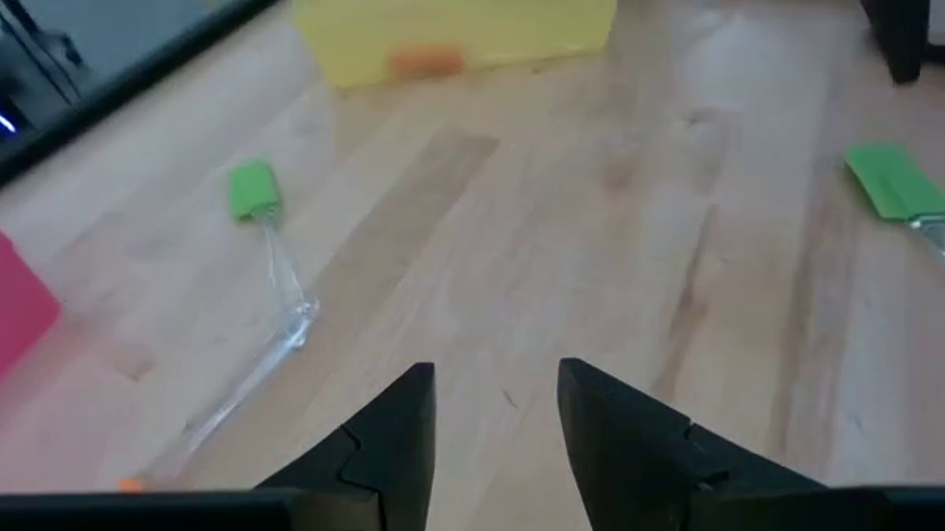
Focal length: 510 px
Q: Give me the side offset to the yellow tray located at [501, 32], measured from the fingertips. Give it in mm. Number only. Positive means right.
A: 33
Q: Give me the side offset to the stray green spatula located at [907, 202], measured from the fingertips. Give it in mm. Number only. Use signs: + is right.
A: 238
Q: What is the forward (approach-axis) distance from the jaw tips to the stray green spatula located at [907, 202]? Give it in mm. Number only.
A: 176
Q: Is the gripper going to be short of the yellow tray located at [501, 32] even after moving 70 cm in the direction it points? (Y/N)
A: N
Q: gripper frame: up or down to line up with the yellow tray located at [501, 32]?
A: up
